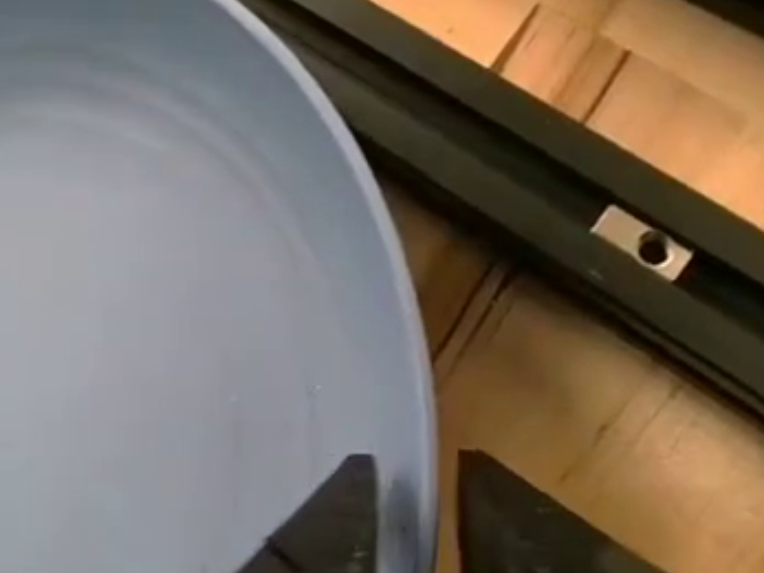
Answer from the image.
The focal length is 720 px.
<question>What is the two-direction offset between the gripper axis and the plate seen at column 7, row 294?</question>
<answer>left by 0.084 m; up by 0.015 m</answer>
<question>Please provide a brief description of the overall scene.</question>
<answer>A large, round, grey-blue dish occupies the left side of the view, with its rim between two dark gripper jaws. A dark slotted rail holding a small metal piece with a round hole runs diagonally across a wooden surface on the right.</answer>
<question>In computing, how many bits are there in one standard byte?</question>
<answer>Eight bits</answer>
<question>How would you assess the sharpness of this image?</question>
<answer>The image is somewhat soft, with limited fine detail.</answer>
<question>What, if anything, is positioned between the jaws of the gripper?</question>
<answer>The rim of a round dish</answer>
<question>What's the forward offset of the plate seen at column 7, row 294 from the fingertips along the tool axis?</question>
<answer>0.054 m</answer>
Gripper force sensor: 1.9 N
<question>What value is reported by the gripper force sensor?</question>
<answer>1.9 N</answer>
